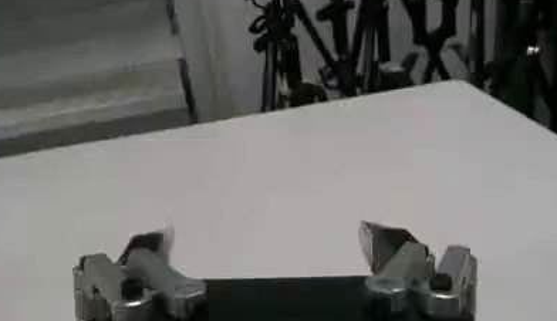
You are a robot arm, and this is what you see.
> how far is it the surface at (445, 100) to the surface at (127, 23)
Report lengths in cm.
Best guess: 109.3 cm.
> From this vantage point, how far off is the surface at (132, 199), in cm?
That's 53.4 cm.
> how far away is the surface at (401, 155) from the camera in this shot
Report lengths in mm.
The surface at (401, 155) sits about 531 mm away.
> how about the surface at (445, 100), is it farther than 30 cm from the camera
yes
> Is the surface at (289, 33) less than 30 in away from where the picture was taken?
no
